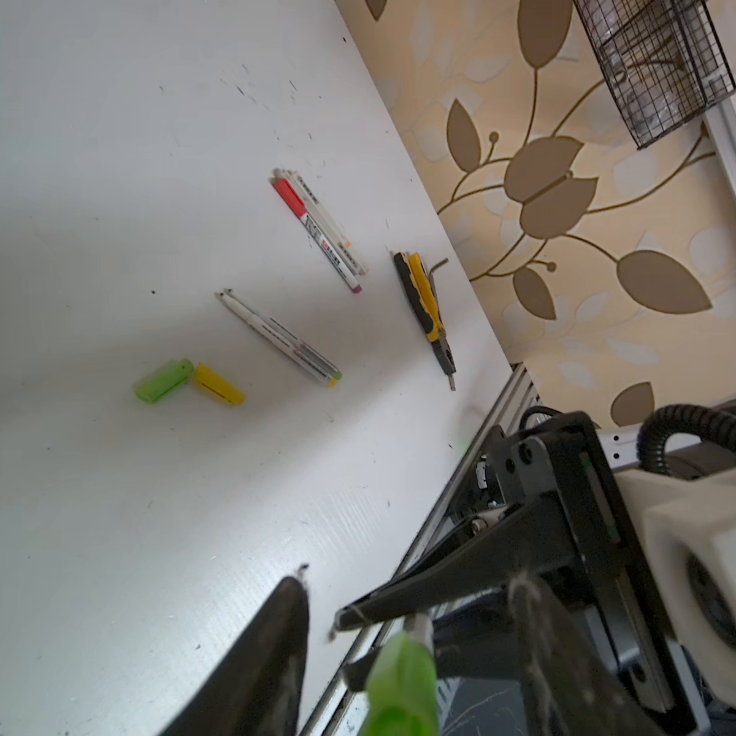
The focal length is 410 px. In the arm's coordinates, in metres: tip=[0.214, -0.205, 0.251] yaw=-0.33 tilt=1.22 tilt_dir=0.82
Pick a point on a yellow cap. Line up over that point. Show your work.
Yellow cap: at (208, 379)
Spot straight below the gripper: (90, 631)
Offset right in the picture ~ 0.018 m
Offset up in the picture ~ 0.156 m
Picture right, in the arm's axes = (cos(yaw), sin(yaw)) = (cos(-0.33), sin(-0.33)) = (0.946, -0.324)
Picture up, in the arm's axes = (-sin(yaw), cos(yaw)) = (0.324, 0.946)
Move = offset right * picture right + offset up * picture up = 0.018 * (0.946, -0.324) + 0.156 * (0.324, 0.946) = (0.068, 0.142) m
New position = tip + move = (0.214, -0.205) + (0.068, 0.142) = (0.282, -0.063) m
Length of the move = sqrt(0.068**2 + 0.142**2) = 0.157 m
Lined up before moving (within 0.02 m)? 0.157 >= 0.02, so no
